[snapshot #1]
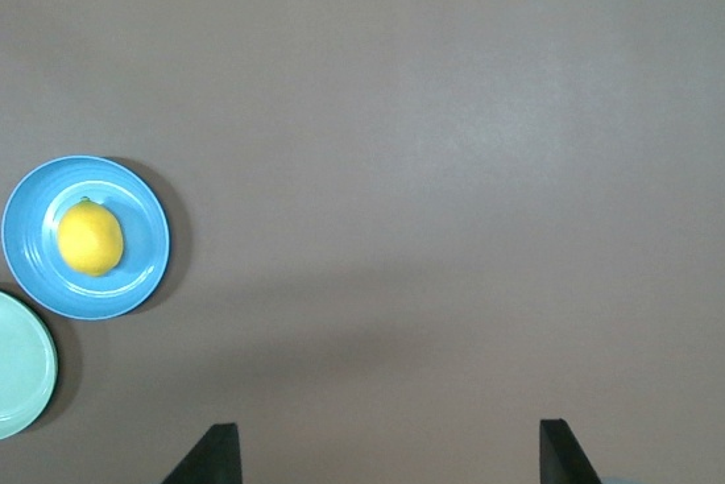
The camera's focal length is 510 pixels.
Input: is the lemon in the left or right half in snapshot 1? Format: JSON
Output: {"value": "left"}
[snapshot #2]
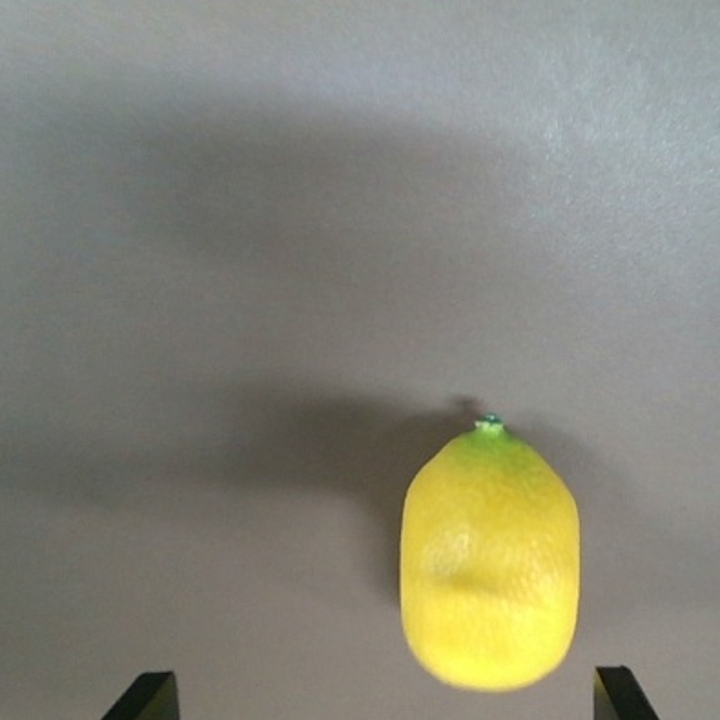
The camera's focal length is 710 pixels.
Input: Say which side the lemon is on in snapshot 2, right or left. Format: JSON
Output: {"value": "right"}
